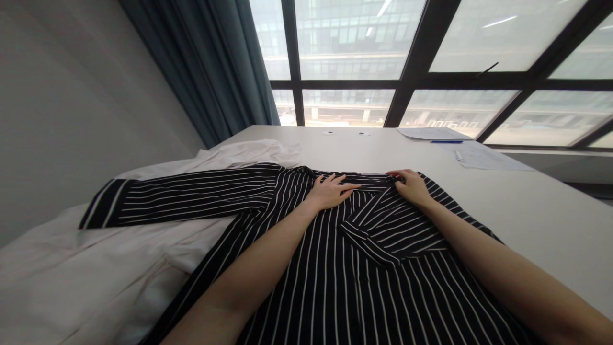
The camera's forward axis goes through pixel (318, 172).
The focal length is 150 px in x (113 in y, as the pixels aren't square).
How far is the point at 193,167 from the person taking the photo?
0.36m

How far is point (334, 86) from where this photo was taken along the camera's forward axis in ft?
3.95

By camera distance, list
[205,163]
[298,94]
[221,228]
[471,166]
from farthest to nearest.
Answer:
[298,94] > [471,166] > [205,163] > [221,228]

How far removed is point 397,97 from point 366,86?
0.26m

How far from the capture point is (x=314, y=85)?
45.03 inches

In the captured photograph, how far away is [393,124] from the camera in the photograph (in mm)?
1271

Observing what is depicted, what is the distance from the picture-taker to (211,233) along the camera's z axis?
25.9 cm

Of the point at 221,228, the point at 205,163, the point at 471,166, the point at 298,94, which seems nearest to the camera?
the point at 221,228

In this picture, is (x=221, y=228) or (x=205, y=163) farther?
(x=205, y=163)

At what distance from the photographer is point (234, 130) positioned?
1214mm

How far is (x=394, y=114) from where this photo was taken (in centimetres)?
121.2

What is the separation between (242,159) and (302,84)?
1.11 m

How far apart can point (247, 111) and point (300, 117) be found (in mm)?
418

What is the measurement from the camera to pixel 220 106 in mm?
1090

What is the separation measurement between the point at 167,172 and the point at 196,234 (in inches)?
8.67

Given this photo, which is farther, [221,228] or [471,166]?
[471,166]

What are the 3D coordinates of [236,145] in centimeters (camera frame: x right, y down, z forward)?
(-25.8, -11.2, 46.9)

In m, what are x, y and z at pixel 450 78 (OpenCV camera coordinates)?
(0.911, -0.865, 1.035)

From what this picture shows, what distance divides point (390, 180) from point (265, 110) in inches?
43.89

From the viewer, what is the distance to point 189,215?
0.26 m

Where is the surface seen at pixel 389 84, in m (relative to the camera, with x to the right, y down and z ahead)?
(0.522, -0.866, 1.107)

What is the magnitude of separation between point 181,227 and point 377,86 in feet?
4.90

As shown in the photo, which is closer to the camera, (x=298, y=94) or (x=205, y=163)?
(x=205, y=163)
